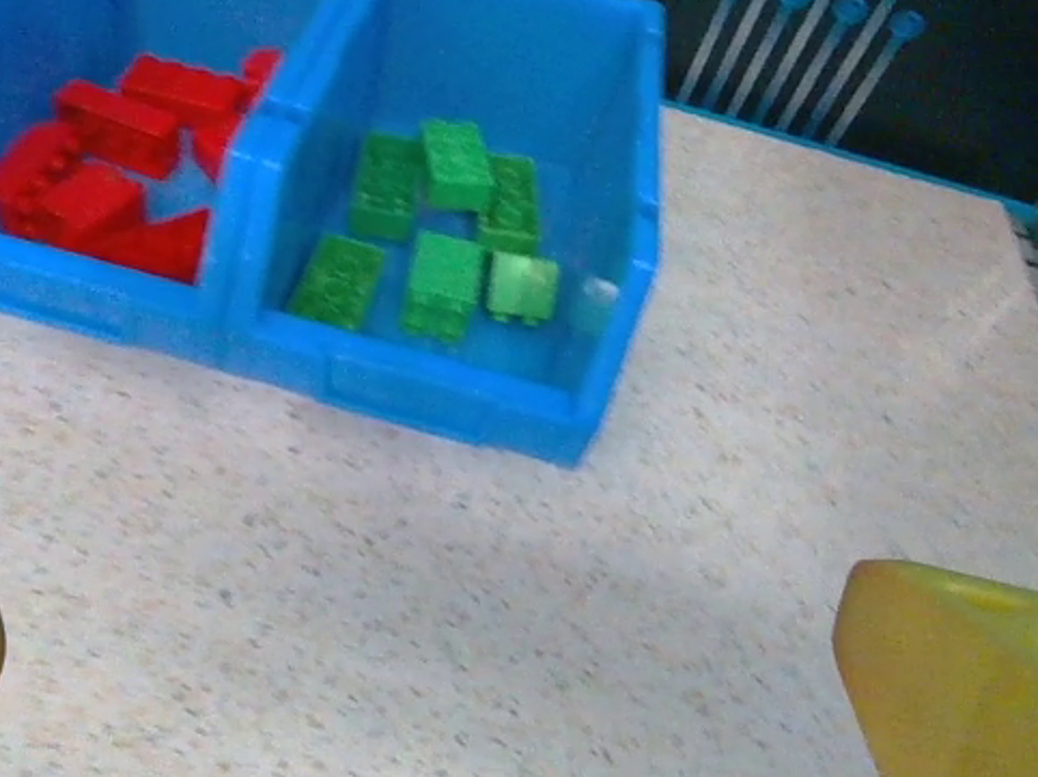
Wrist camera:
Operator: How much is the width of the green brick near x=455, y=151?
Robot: ~32mm
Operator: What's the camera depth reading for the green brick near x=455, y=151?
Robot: ~436mm
